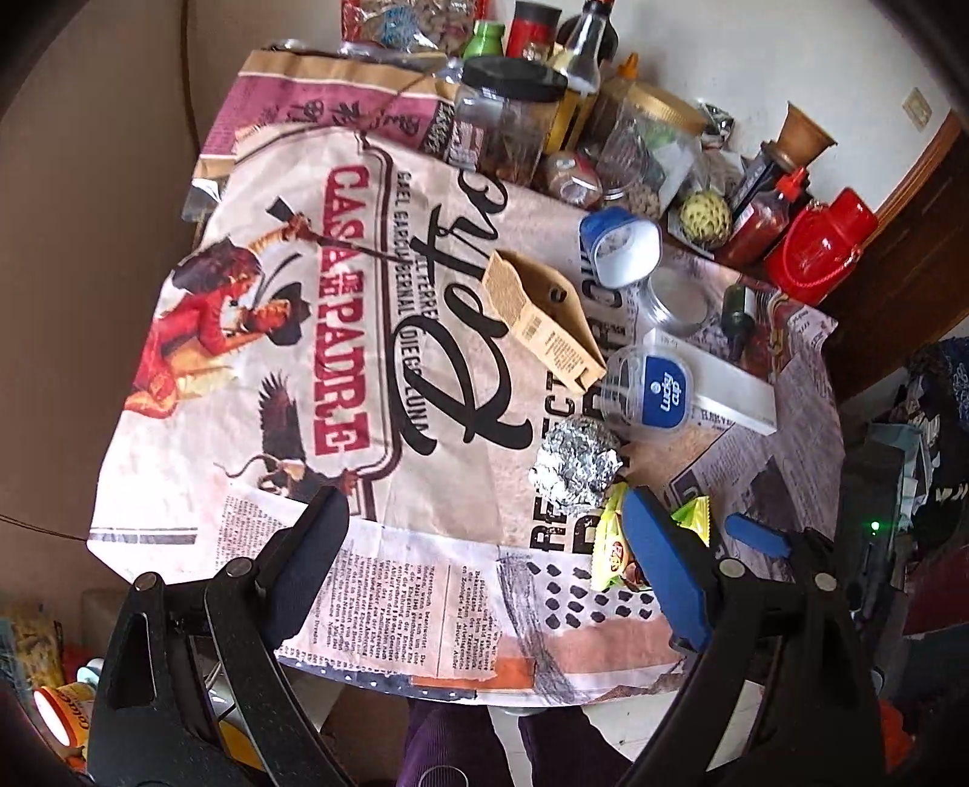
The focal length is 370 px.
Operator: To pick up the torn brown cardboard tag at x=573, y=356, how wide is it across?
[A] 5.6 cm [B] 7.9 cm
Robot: [A]
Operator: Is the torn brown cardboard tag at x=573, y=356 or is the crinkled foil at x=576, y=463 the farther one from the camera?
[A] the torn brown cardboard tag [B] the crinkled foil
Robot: [A]
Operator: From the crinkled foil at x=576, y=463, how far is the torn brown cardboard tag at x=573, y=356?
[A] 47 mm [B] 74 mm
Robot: [B]
